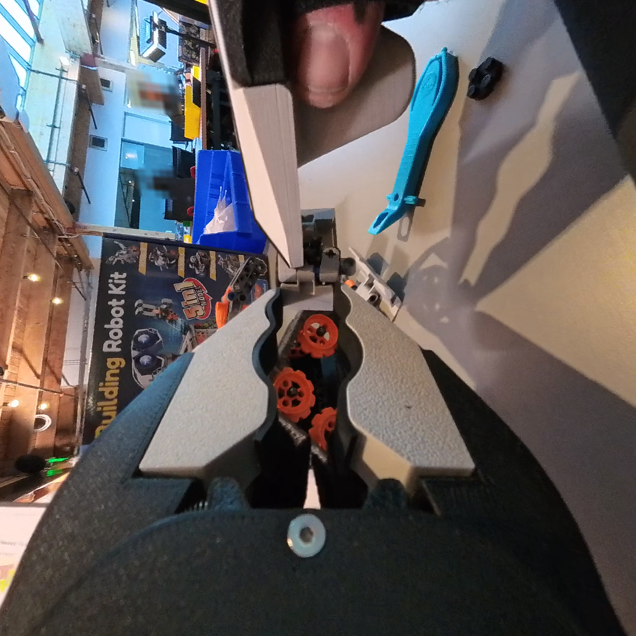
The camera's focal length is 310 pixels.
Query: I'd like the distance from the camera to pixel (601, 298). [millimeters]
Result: Pixel (601, 298) sits about 109 mm away.
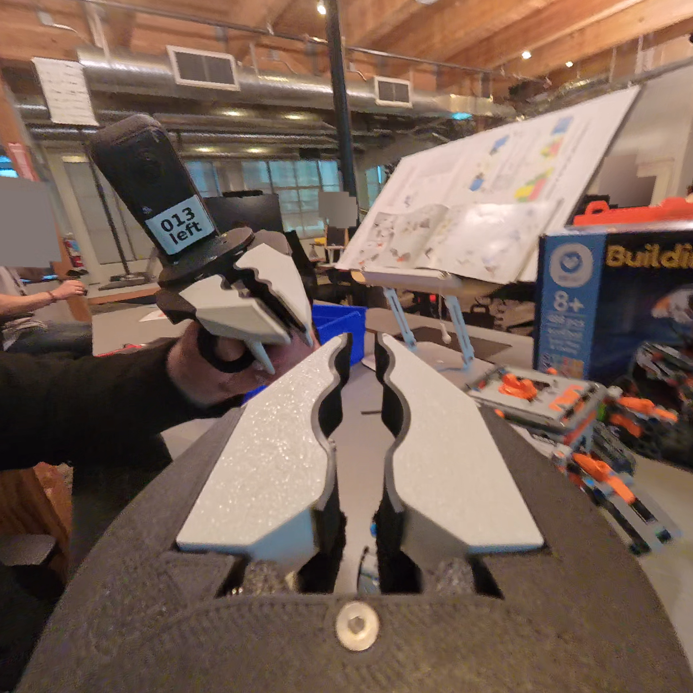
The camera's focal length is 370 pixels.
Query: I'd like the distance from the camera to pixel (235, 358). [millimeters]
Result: Pixel (235, 358) sits about 251 mm away.
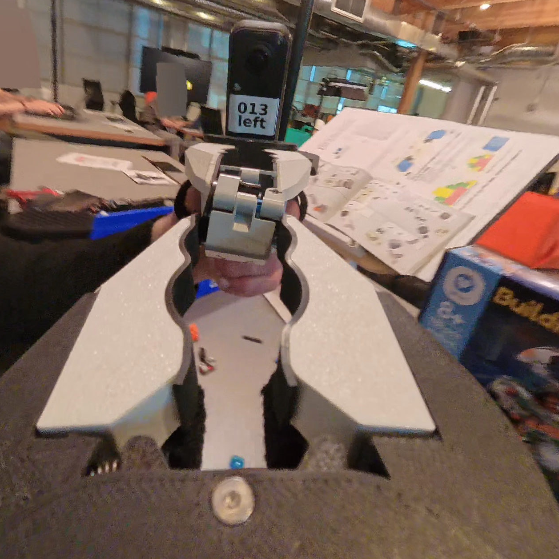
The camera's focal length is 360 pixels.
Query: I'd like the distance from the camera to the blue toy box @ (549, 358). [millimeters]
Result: The blue toy box @ (549, 358) sits about 399 mm away.
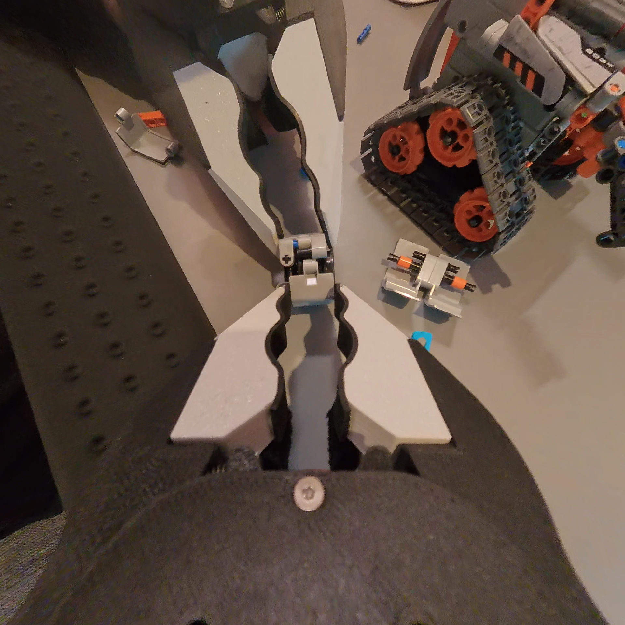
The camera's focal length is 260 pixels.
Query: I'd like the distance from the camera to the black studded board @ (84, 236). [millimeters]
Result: The black studded board @ (84, 236) sits about 170 mm away.
